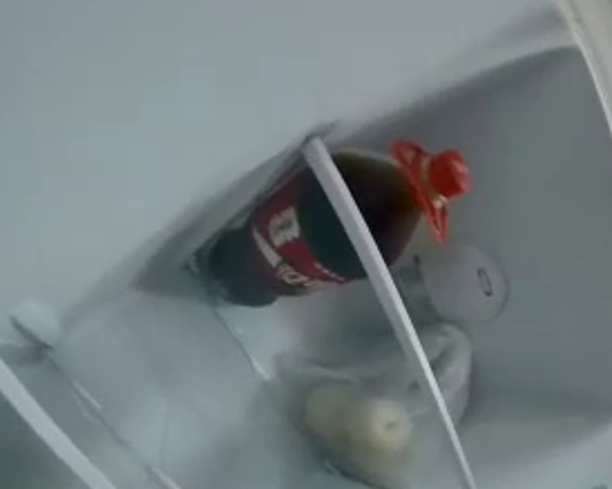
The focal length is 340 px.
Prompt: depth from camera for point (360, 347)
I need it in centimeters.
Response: 47.8

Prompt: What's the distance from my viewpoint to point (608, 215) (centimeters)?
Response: 27.8

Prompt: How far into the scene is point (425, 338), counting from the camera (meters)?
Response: 0.418

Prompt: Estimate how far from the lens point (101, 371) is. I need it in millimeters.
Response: 329

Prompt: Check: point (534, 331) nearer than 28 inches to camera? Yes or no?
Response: yes

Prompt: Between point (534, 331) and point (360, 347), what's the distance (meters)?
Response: 0.242

